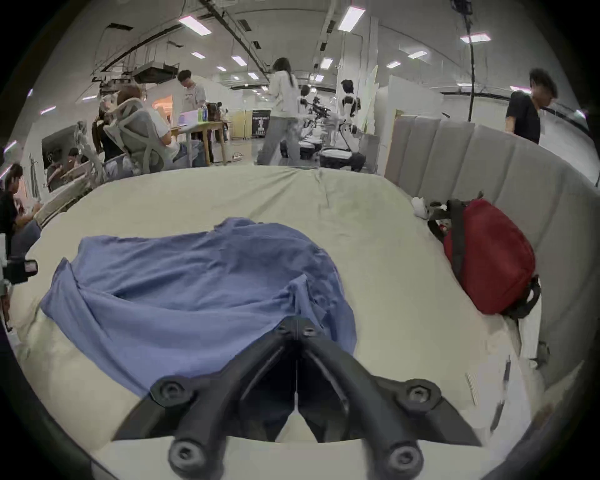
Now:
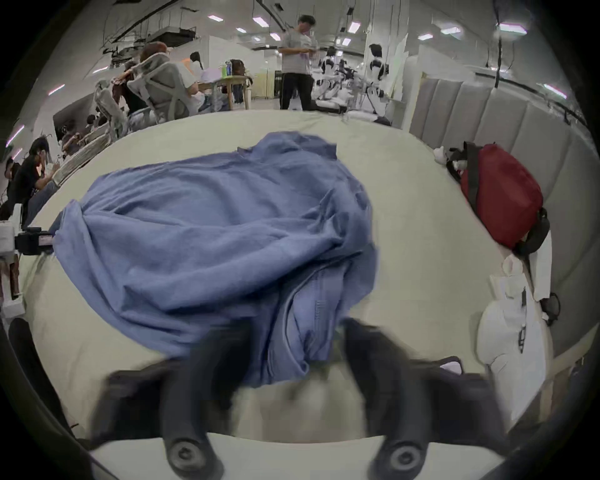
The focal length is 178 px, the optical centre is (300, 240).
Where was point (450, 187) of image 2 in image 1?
[432, 253]
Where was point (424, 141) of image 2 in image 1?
[402, 187]
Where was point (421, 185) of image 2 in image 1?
[401, 270]
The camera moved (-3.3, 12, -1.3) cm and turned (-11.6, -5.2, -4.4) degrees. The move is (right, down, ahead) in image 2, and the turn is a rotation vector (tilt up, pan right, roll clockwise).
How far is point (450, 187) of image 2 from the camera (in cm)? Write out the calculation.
In image 1: (432, 253)
Lens distortion: too large to triangulate
Estimated depth ≈ 32.0 cm
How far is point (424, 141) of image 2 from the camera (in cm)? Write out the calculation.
In image 1: (402, 187)
Lens distortion: too large to triangulate
Estimated depth ≈ 60.9 cm
